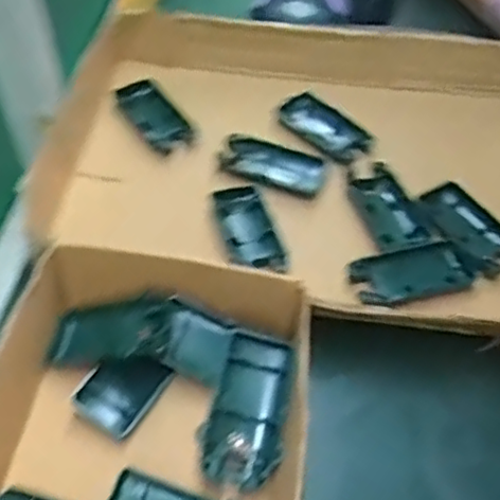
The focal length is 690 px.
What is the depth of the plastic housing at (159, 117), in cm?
64.1
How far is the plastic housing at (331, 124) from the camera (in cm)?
62.8
